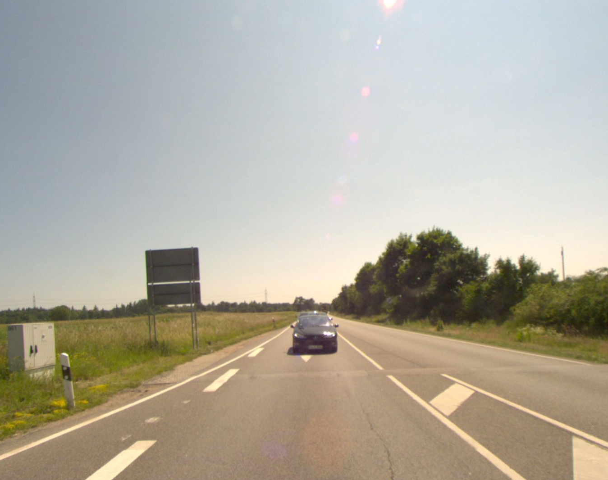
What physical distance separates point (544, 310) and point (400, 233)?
31.9 m

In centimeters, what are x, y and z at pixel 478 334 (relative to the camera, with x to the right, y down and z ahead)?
(953, 511, 2165)

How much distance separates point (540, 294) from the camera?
2243 centimetres

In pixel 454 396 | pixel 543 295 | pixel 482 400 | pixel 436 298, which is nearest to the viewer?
pixel 482 400

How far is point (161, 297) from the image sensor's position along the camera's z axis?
17.4 m

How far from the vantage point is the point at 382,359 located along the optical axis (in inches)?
503

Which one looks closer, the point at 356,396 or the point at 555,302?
the point at 356,396

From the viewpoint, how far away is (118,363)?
12.9 meters

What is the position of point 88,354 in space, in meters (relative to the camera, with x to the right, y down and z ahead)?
(-7.22, 3.81, 13.41)

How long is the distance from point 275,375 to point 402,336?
14483 mm

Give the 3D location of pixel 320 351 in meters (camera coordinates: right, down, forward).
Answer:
(0.61, 3.94, 14.10)

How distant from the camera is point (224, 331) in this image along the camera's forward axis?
26954mm

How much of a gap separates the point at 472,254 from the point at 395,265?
56.7 ft

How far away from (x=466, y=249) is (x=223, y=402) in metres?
32.9

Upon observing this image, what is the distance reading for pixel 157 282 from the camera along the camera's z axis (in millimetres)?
17562

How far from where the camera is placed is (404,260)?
5098cm

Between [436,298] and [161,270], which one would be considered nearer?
[161,270]

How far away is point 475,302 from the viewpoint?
96.9 feet

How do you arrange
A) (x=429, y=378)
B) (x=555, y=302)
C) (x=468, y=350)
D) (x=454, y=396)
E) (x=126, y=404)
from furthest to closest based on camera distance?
(x=555, y=302), (x=468, y=350), (x=429, y=378), (x=126, y=404), (x=454, y=396)

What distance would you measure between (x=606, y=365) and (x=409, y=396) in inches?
257

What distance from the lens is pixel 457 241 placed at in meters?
43.9

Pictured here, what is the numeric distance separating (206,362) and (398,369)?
21.5 ft
